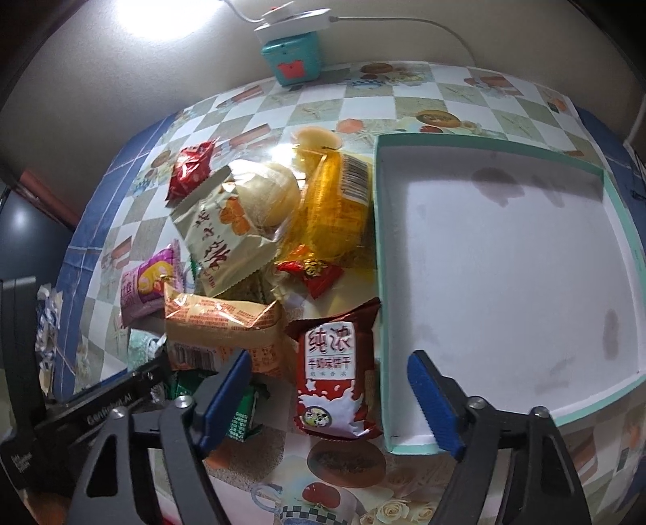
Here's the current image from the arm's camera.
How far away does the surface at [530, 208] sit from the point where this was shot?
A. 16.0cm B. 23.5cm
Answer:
A
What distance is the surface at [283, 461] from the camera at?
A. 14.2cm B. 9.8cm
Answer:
A
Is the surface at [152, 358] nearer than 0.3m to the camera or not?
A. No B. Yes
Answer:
B
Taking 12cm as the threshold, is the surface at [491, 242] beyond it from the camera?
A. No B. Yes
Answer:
B
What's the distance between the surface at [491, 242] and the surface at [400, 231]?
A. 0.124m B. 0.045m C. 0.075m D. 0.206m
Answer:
C
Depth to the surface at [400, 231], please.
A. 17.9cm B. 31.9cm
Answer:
A
